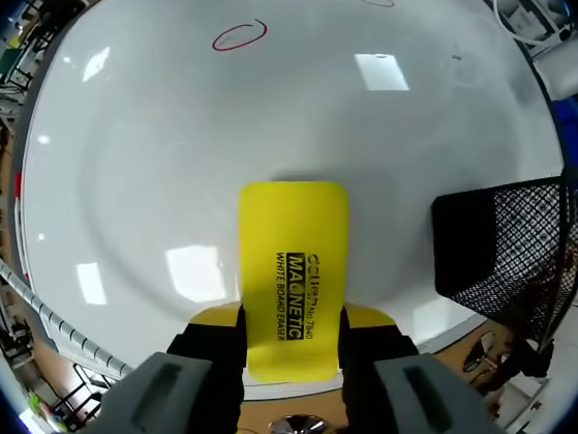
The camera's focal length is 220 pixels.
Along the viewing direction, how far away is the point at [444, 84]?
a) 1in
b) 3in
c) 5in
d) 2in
c)
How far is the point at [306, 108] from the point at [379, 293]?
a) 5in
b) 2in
a)
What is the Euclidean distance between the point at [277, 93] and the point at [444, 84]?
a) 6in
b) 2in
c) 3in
a)
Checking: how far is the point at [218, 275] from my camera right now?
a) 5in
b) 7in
a)
